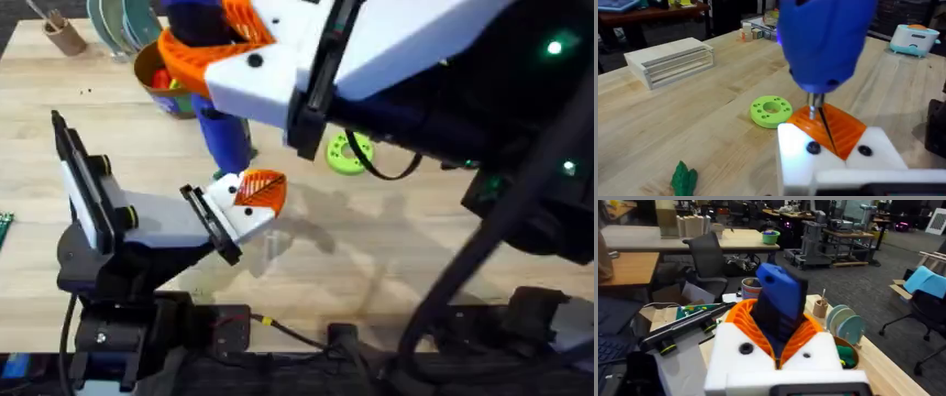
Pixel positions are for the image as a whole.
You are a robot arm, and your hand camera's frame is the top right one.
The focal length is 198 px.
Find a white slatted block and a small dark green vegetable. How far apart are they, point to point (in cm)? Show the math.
White slatted block: pixel (671, 59), depth ≈ 49.6 cm
Small dark green vegetable: pixel (684, 179), depth ≈ 27.1 cm
Gap across the image ≈ 24.7 cm
Depth gap = 49.6 - 27.1 = 22.5 cm
Distance = √(gap across the image² + depth gap²) = √(24.7² + 22.5²) = 33.4 cm
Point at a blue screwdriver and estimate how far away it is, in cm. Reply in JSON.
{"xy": [823, 44], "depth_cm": 8.4}
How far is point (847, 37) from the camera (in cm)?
8.4
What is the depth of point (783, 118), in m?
0.390
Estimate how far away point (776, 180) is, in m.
0.306
